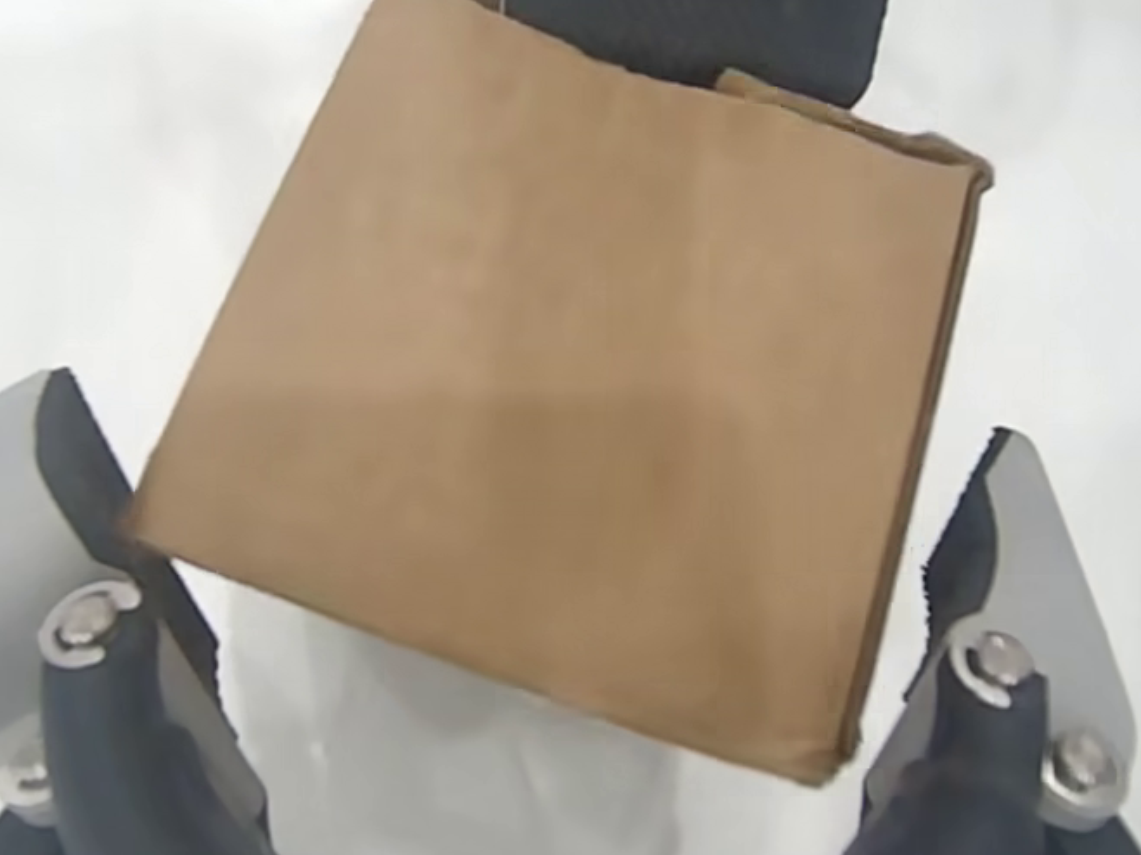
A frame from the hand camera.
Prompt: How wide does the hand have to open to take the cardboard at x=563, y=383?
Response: Somewhere near 86mm.

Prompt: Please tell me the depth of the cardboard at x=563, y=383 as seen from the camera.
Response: 100mm or so.

